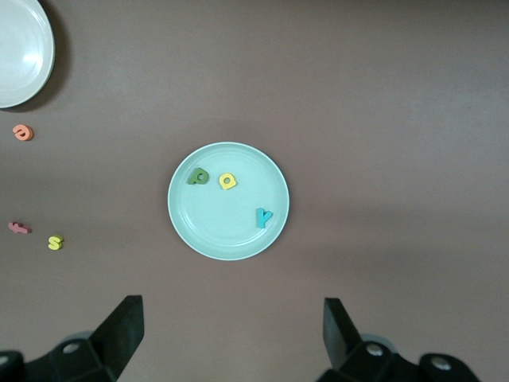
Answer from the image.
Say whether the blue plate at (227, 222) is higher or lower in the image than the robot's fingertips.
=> In the image, the blue plate at (227, 222) appears higher than the robot's fingertips.
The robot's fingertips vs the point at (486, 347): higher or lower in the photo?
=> In the photo, the robot's fingertips appear higher than the point at (486, 347).
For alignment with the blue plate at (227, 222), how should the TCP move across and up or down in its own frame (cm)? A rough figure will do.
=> Move the gripper 4 centimetres left and 4 centimetres down.
